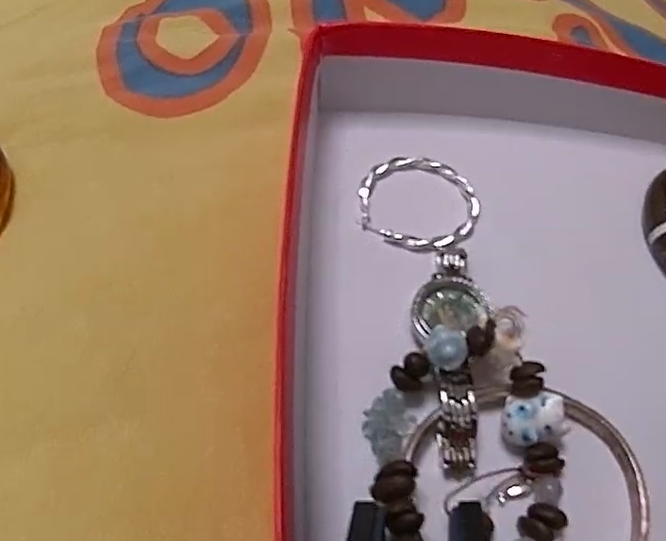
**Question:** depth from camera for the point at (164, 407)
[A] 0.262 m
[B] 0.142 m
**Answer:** B

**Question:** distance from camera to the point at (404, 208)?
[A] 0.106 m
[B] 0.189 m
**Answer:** B

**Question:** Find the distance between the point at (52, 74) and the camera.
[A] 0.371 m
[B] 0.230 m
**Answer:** B

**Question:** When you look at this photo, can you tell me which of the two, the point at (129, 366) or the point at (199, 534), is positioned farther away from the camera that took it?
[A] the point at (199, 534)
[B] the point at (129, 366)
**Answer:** B

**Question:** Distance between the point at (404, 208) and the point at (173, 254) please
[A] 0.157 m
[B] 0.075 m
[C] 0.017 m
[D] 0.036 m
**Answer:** B

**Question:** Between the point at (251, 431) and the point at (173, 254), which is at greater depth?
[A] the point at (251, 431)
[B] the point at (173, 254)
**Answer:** B

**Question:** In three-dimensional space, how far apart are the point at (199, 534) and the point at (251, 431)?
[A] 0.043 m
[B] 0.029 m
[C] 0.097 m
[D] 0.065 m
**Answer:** B

